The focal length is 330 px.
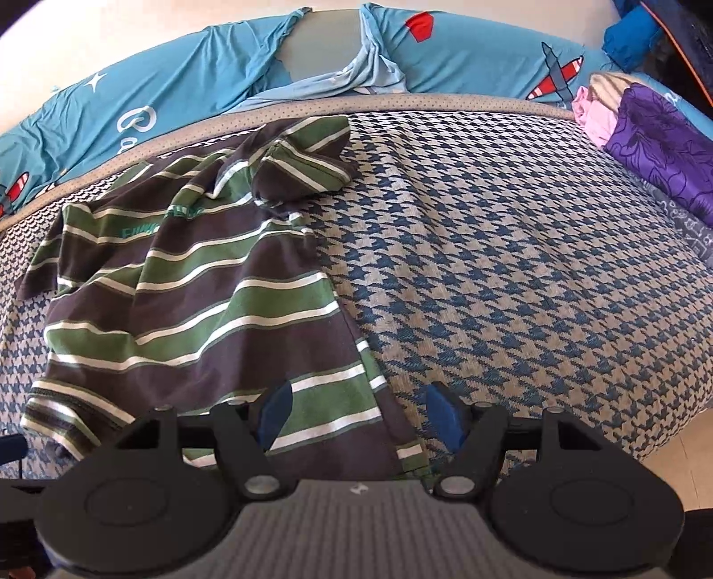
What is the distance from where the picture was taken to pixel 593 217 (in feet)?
0.997

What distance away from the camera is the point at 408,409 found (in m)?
0.192

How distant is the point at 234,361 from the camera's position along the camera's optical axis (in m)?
0.198

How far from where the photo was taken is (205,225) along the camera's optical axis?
0.980 ft

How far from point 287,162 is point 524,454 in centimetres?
30.1

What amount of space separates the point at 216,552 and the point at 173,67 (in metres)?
0.577

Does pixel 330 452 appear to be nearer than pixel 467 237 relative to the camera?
Yes

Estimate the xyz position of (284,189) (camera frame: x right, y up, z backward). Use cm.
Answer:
(-6.7, 10.8, -28.1)

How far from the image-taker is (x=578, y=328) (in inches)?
8.70

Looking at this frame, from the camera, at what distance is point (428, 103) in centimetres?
44.3

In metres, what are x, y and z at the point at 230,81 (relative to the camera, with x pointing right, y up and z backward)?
(-0.194, 0.343, -0.386)

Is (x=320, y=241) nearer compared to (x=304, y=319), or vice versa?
(x=304, y=319)

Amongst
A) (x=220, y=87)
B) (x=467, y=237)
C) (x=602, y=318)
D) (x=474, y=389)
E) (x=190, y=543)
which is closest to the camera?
(x=190, y=543)

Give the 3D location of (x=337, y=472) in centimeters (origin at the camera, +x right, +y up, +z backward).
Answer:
(-1.2, -9.1, -17.0)

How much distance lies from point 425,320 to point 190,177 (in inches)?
12.25

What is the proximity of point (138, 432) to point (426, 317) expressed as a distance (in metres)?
0.198

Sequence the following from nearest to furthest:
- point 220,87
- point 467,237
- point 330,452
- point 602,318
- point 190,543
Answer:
point 190,543 < point 330,452 < point 602,318 < point 467,237 < point 220,87

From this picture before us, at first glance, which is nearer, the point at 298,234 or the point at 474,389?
the point at 474,389

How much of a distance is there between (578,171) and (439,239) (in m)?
0.275

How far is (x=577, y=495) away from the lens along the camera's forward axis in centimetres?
4.6

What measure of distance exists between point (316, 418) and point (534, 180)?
36.0 centimetres

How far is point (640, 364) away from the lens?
0.662 feet

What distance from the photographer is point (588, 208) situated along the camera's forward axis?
0.313 metres
